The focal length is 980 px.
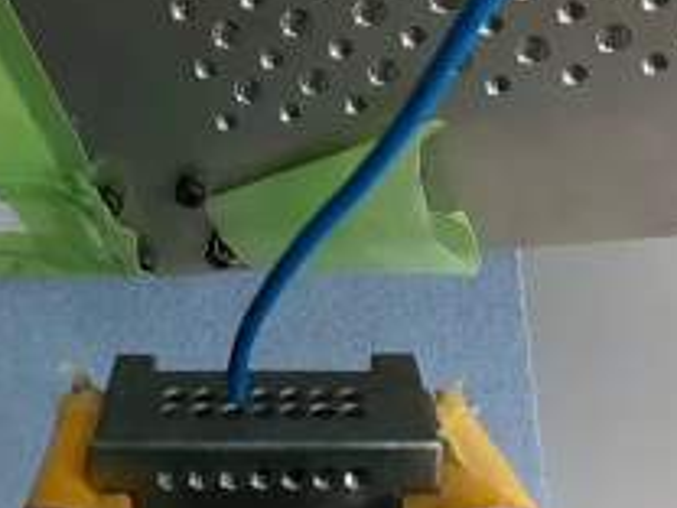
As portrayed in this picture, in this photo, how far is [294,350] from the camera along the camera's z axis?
0.41 metres

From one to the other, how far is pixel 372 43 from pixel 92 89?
0.287 feet

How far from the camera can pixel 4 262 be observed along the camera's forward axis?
37.5cm

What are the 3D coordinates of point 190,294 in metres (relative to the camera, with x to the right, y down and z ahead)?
(-0.059, 0.016, 0.389)

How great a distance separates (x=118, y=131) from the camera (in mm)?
310

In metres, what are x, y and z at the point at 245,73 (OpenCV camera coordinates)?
(-0.027, -0.053, 0.287)

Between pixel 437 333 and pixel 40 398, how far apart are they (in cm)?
17.9

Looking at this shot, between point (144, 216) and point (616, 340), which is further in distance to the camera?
point (616, 340)

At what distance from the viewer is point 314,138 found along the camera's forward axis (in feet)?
1.00

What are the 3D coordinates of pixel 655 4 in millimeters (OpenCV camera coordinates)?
(81, -63, 263)

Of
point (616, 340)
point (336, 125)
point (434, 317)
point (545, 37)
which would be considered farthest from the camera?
point (616, 340)

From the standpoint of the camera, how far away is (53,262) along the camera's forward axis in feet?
1.21

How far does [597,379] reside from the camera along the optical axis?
0.61 metres

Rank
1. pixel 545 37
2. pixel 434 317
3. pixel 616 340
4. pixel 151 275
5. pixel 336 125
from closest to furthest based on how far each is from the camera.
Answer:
pixel 545 37 → pixel 336 125 → pixel 151 275 → pixel 434 317 → pixel 616 340

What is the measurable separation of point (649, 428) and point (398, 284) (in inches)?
12.25

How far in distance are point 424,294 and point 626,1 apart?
0.553 ft

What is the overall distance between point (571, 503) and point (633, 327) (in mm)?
177

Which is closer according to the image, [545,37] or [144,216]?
[545,37]

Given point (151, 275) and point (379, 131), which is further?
point (151, 275)

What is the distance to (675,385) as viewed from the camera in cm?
61.4

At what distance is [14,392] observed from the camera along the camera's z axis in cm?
42.9

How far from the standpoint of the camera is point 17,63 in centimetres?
29.2

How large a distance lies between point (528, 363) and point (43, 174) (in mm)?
218
